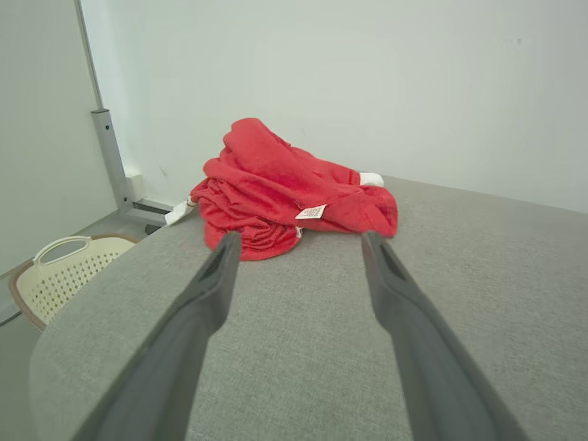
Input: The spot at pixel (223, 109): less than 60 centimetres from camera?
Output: No
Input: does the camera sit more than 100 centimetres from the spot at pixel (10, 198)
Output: No
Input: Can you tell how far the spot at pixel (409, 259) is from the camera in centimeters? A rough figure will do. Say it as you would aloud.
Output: Thirty-one centimetres
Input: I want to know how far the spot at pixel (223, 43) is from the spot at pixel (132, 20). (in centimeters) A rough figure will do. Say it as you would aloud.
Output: Twenty-seven centimetres
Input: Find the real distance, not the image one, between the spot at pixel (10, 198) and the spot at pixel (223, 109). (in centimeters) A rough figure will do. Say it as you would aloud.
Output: Fifty-four centimetres
